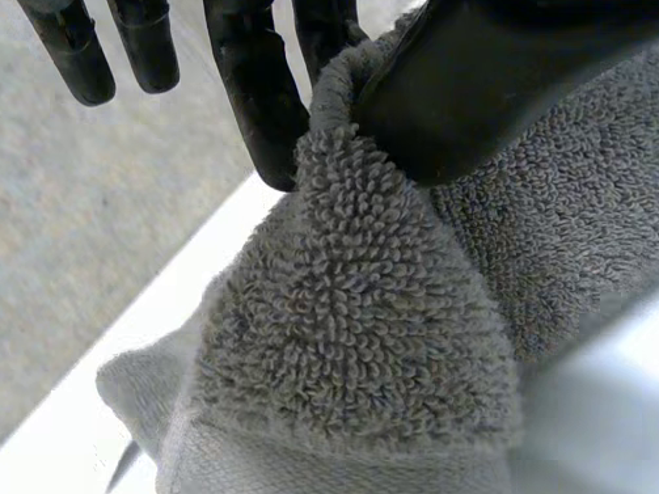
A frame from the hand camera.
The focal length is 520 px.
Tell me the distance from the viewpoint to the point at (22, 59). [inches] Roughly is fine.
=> Depth: 20 inches.
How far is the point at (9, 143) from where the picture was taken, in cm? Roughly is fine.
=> The camera is 51 centimeters from the point at (9, 143).
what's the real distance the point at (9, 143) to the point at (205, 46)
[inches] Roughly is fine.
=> Estimated: 10 inches.
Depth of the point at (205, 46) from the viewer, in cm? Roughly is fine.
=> That's 61 centimeters.
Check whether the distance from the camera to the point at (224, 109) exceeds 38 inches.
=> no
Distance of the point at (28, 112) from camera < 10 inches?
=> no
